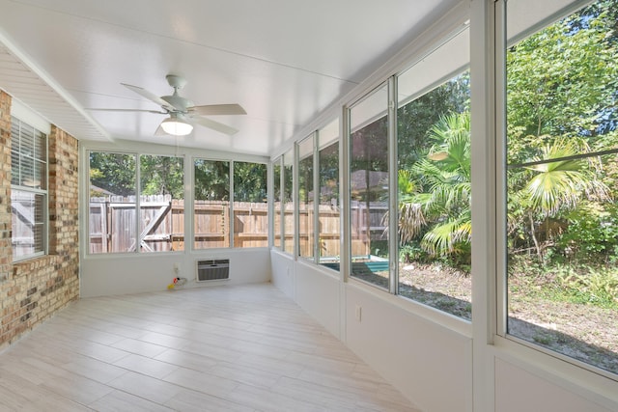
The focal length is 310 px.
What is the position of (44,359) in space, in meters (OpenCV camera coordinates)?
(-2.38, 1.38, 2.77)

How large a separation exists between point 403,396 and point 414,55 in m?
2.41

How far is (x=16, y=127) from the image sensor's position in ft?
11.3

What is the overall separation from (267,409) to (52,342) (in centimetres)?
260

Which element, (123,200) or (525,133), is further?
(123,200)

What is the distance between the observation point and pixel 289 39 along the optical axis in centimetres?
211

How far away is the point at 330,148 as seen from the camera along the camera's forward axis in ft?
11.9

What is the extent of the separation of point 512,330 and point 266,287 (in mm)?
4602

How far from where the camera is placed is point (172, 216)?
217 inches

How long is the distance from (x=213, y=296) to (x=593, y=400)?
15.3ft

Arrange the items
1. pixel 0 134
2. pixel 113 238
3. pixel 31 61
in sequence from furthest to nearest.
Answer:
1. pixel 113 238
2. pixel 0 134
3. pixel 31 61

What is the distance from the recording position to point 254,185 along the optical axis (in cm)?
621

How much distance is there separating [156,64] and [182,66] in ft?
0.61

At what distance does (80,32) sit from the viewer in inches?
80.3

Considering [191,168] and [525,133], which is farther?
[191,168]

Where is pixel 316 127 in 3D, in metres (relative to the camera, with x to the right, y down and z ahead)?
(0.09, -1.00, 3.91)

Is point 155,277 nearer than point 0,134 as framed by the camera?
No

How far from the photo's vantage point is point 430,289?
7.00 feet

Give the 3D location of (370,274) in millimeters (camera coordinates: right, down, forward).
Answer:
(560, 627, 2811)

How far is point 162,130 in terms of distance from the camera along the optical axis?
3.18m

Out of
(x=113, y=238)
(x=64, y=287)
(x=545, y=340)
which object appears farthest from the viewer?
(x=113, y=238)

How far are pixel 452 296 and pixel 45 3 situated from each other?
118 inches

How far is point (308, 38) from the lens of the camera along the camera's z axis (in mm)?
2096
